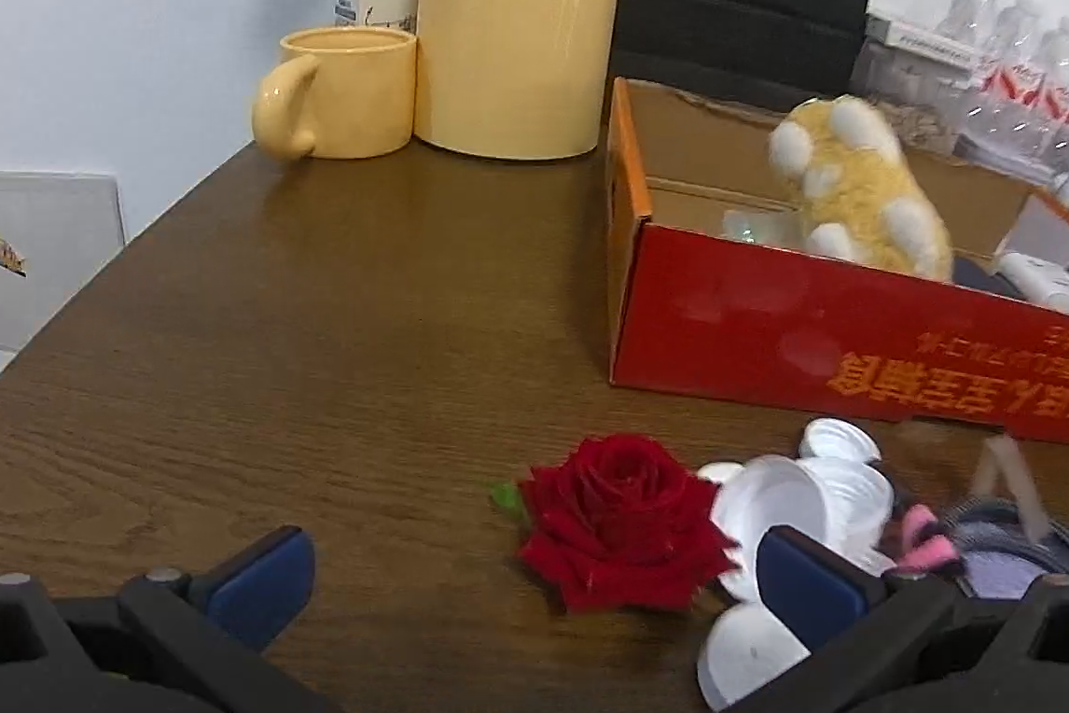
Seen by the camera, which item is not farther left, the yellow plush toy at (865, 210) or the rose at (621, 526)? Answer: the yellow plush toy
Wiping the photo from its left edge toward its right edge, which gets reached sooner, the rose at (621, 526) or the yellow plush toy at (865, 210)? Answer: the rose
